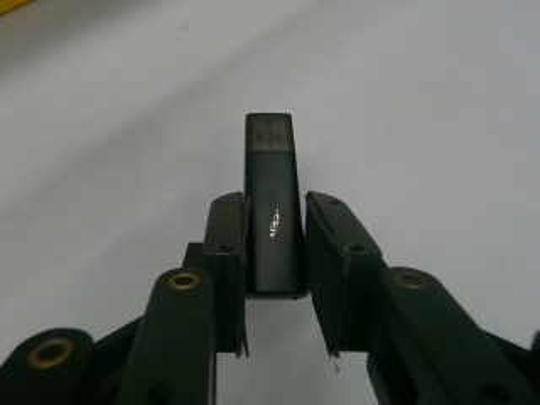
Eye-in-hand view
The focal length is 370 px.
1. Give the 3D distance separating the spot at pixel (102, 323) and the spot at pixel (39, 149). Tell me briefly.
It's about 8.2 centimeters.
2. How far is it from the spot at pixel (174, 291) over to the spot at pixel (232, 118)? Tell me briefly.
roughly 11.6 centimeters
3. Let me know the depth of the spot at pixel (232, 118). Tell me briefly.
Close to 16.9 centimeters.
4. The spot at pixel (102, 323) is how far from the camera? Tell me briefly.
Estimated at 12.2 centimeters.
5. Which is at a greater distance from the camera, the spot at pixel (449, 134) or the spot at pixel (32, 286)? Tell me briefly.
The spot at pixel (449, 134).
